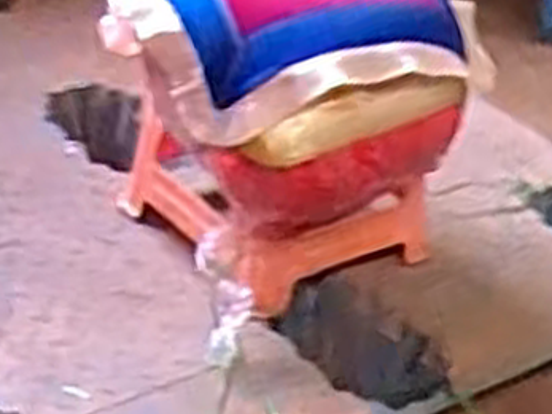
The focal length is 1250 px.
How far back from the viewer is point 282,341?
123.5 centimetres

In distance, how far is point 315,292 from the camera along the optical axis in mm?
1338

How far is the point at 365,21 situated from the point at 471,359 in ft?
1.39

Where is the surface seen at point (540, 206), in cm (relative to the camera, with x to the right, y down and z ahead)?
(32.1, -0.1, 150.7)

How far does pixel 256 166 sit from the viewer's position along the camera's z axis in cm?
113.2

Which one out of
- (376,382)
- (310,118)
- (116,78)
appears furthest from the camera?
(116,78)

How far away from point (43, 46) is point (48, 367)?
2.220ft

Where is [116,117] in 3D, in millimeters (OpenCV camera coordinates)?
(-209, -117, 1683)

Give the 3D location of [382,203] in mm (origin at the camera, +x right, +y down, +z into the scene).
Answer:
(107, -4, 1252)

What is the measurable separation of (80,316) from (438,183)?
1.633 ft

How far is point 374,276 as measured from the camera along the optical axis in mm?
1362

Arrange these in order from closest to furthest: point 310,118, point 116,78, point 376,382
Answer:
point 310,118, point 376,382, point 116,78

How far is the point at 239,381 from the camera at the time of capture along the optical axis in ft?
3.85

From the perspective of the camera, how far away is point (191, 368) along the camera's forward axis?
1173mm

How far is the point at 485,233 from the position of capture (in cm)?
144.5

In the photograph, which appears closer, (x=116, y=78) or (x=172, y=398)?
(x=172, y=398)

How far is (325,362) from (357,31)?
1.116 ft

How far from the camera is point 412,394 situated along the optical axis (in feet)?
3.96

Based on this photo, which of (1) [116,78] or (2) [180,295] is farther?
(1) [116,78]

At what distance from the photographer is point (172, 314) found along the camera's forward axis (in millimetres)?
1224

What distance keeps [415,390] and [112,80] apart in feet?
2.15

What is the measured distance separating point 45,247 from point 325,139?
0.37 m
